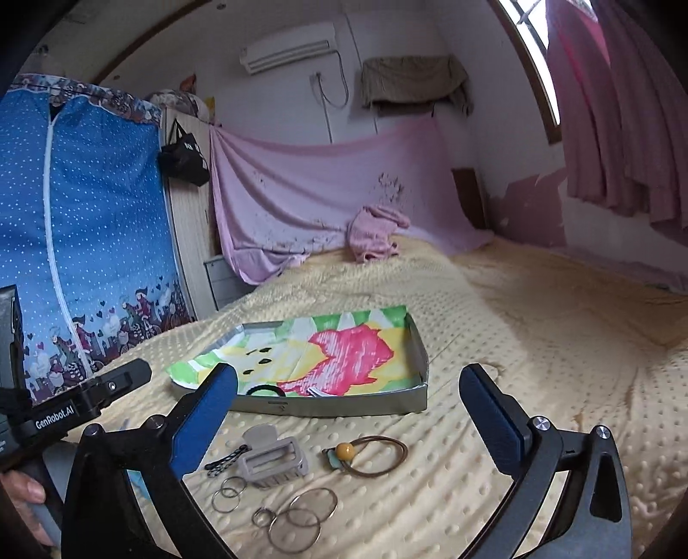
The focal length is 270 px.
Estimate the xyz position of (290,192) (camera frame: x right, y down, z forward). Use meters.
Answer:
(-0.378, -0.665, 1.702)

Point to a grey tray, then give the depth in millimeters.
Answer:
(344, 406), 259 millimeters

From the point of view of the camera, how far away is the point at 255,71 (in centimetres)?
156.0

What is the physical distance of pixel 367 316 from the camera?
49.1 centimetres

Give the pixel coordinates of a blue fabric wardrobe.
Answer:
(86, 215)

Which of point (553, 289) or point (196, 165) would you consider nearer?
point (553, 289)

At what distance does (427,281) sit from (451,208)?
1.15 meters

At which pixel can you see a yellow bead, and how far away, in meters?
(345, 451), 0.203 meters

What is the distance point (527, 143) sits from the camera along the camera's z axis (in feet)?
3.12

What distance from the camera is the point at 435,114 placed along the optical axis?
61.81 inches

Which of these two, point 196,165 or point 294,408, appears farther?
point 196,165

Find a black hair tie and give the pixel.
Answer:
(261, 387)

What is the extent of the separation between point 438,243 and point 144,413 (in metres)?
1.48

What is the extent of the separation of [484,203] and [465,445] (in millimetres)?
1873

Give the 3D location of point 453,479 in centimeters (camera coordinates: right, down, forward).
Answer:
(8.8, 15.6, 16.3)

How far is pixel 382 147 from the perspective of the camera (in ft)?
5.49

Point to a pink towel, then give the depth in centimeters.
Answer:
(373, 232), 133.8 centimeters

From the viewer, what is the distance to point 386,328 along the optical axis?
46.8 cm

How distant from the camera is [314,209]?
65.23 inches

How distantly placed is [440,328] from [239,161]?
1850mm

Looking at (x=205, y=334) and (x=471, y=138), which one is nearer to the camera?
(x=205, y=334)

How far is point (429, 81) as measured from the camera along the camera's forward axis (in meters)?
1.39
